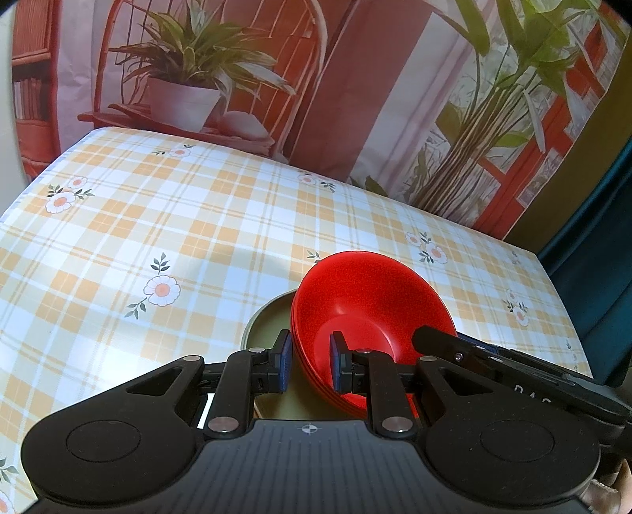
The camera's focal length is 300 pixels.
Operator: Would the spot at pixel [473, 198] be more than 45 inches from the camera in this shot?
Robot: no
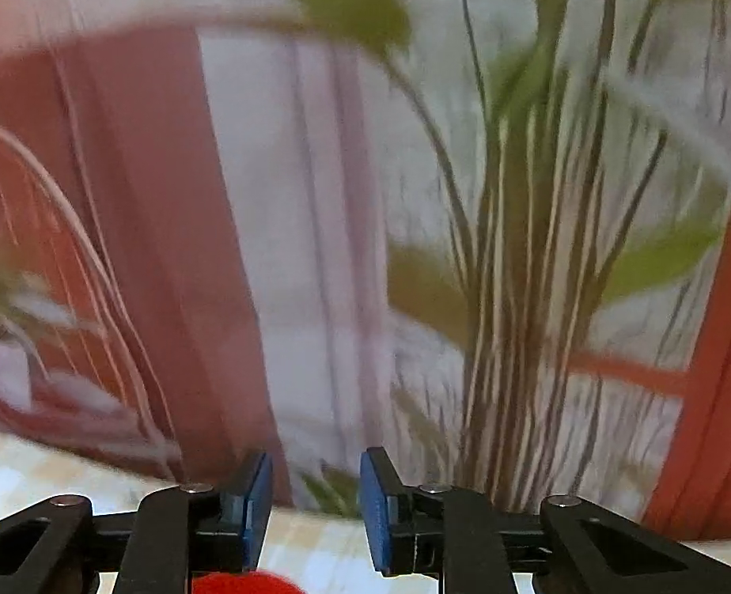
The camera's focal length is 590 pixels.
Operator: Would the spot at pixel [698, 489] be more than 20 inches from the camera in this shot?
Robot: no
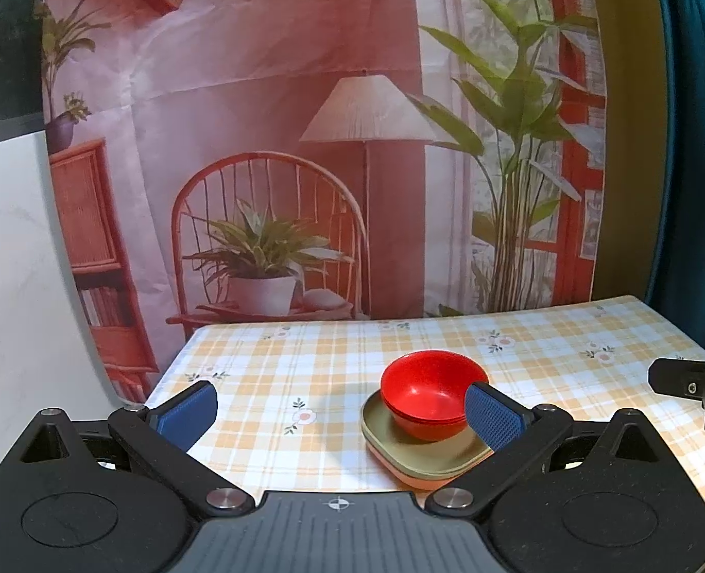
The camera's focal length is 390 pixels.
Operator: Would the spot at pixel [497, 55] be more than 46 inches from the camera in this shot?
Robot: no
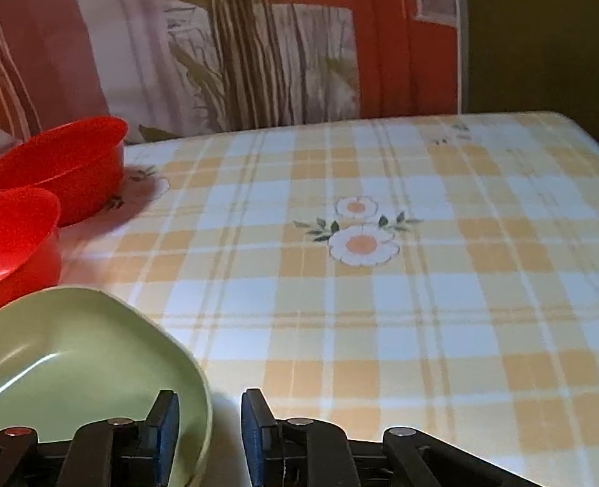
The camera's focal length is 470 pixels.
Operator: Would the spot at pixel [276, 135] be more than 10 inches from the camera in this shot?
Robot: yes
